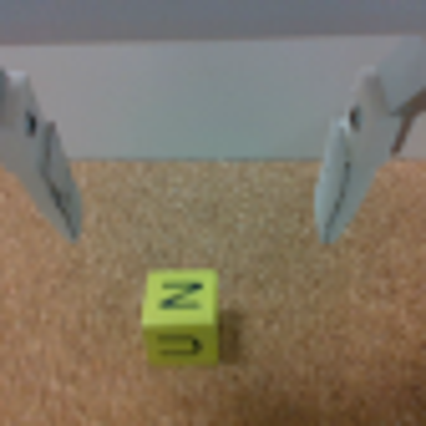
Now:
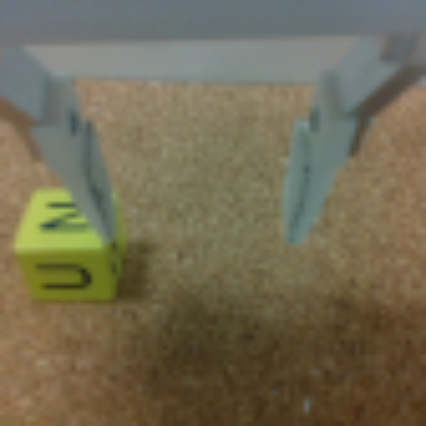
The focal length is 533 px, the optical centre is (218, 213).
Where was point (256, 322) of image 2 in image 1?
[341, 382]
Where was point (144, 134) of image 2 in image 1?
[220, 209]
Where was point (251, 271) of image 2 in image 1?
[331, 336]
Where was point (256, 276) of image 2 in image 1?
[336, 341]
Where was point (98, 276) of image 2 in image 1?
[207, 344]
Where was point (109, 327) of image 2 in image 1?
[216, 388]
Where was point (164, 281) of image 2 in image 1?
[257, 346]
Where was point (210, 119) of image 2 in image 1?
[276, 194]
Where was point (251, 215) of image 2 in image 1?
[324, 284]
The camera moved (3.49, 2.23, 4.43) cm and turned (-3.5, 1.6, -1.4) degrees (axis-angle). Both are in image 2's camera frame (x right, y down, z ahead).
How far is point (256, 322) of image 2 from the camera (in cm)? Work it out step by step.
Match in image 1: (341, 382)
Lens distortion: small
With the camera's turn undone = (341, 382) rotated by (3.5, -1.6, 1.4) degrees = (320, 349)
Parallax in x = 320 - 256 = 64 px
Pixels from centre = 320 - 218 = 102 px
Depth = (focal length × move right - pixels from centre × move ahead) / parallax = (533 × 3.49 - 102 × 4.43) / 64 = (1860.17 - 451.86) / 64 = 1408.31 / 64 = 22.0 cm
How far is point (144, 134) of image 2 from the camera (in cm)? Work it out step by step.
Match in image 1: (220, 209)
Lens distortion: small
With the camera's turn undone = (220, 209) rotated by (3.5, -1.6, 1.4) degrees = (206, 176)
Parallax in x = 206 - 144 = 62 px
Pixels from centre = 206 - 218 = -12 px
Depth = (focal length × move right - pixels from centre × move ahead) / parallax = (533 × 3.49 - (-12) × 4.43) / 62 = (1860.17 - (-53.16)) / 62 = 1913.33 / 62 = 30.9 cm
